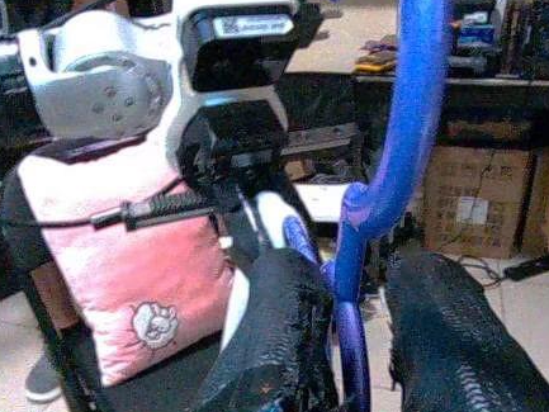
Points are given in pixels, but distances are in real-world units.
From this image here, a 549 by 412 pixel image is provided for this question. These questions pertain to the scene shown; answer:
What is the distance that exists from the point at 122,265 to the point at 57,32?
23.42 inches

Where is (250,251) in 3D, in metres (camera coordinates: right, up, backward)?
(-0.010, -0.021, -0.227)

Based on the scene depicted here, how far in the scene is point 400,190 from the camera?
68 mm

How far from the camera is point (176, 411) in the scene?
31.32 inches

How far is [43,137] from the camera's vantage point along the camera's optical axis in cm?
31.2

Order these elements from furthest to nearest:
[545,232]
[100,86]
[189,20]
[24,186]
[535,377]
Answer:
[545,232]
[24,186]
[100,86]
[189,20]
[535,377]

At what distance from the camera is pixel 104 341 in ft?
2.76

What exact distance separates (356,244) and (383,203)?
0.74 inches

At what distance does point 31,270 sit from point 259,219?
71.2 cm

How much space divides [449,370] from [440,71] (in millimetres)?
37

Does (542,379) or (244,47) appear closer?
(542,379)

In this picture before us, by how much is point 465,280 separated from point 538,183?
1.53m

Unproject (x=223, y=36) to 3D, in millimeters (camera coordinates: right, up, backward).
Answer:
(-20, 69, -213)

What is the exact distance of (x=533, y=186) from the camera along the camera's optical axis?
56.45 inches

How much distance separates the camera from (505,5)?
1.41m

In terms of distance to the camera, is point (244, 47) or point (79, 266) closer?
point (244, 47)

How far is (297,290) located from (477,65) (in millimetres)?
1221

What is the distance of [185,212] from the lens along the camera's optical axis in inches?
10.72

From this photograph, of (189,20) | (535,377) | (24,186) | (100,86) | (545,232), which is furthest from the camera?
(545,232)

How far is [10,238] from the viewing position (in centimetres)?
81.8

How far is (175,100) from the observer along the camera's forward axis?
10.15 inches

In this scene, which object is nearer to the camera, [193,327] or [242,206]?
[242,206]

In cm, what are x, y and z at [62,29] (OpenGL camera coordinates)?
(-11.3, 9.5, -28.9)
